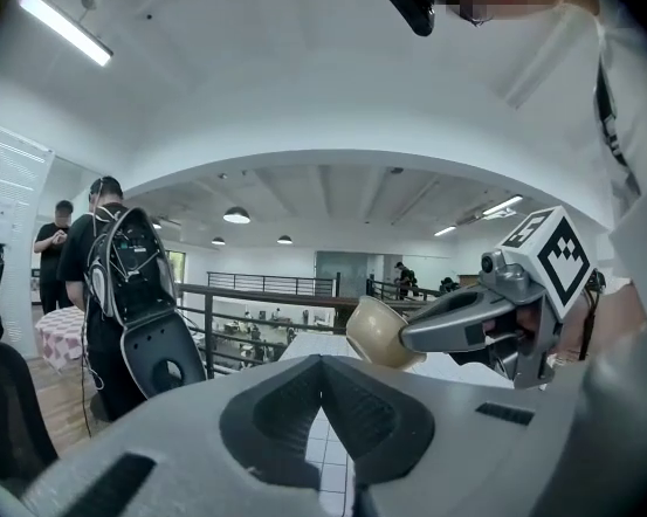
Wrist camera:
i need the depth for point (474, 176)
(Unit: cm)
136.1 centimetres
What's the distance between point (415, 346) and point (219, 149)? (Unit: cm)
213.0 centimetres
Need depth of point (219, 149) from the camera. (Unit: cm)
149.6 centimetres
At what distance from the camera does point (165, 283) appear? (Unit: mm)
567 millimetres
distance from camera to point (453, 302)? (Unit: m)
0.167 metres
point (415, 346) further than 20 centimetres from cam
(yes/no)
no
